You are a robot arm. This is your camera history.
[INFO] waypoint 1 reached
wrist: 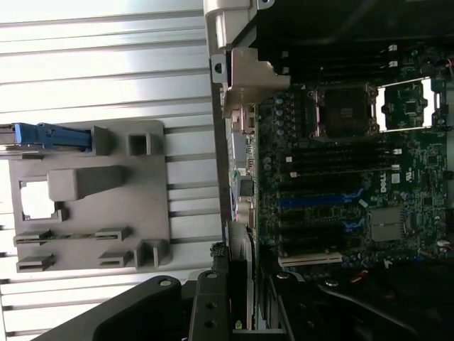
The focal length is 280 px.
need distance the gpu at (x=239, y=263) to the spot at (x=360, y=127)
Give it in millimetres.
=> Roughly 321 mm in a straight line.
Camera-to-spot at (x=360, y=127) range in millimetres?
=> Depth: 379 mm.
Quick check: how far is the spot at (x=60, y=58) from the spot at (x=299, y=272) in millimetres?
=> Approximately 446 mm.
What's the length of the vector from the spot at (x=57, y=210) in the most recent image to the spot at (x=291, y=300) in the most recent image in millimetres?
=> Estimated: 384 mm.
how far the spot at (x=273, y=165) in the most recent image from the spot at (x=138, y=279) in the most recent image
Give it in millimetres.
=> Somewhere around 257 mm.
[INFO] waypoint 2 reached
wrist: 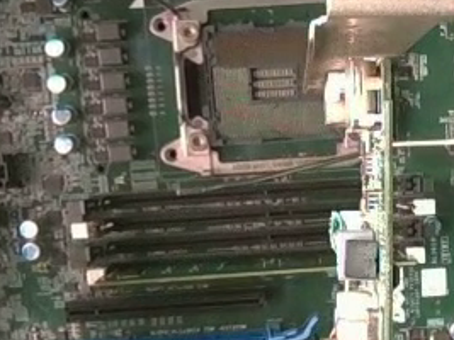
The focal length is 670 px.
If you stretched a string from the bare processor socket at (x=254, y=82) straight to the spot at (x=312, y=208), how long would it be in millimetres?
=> It comes to 61 mm.
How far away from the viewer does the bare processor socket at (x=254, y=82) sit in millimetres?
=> It's about 297 mm away.
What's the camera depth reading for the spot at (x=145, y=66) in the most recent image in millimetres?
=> 302 mm, roughly.
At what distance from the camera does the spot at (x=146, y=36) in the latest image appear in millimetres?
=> Maybe 301 mm.
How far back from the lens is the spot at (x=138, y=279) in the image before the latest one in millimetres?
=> Estimated at 408 mm.
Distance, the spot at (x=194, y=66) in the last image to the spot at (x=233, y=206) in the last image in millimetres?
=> About 63 mm, straight-line.
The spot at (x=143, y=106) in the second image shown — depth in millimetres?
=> 303 mm.
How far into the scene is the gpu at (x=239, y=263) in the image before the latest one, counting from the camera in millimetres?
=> The depth is 133 mm.
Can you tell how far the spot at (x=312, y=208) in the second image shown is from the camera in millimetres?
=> Somewhere near 297 mm.
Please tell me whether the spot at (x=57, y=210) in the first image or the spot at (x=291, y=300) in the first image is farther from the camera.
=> That would be the spot at (x=57, y=210) in the first image.
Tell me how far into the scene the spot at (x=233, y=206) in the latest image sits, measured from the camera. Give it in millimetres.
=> 300 mm.
